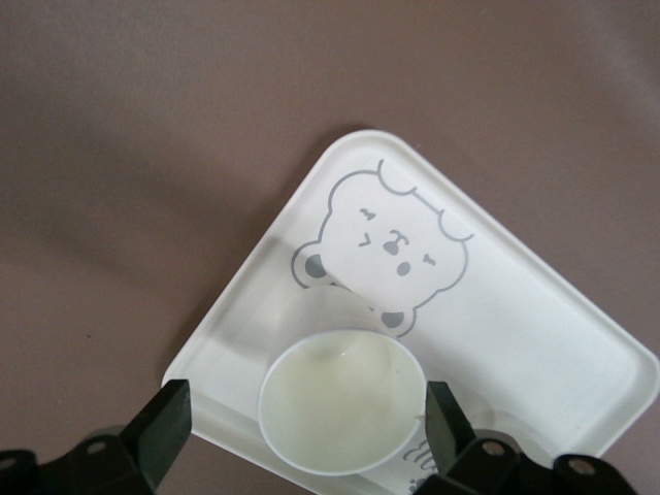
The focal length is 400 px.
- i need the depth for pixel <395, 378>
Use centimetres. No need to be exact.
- 20 cm
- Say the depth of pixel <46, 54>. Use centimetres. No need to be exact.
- 20 cm
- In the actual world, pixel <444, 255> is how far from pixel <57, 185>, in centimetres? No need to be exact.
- 23 cm
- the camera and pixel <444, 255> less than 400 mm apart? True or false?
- True
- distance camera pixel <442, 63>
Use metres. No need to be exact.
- 0.23 m
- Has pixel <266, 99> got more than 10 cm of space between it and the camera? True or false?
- True
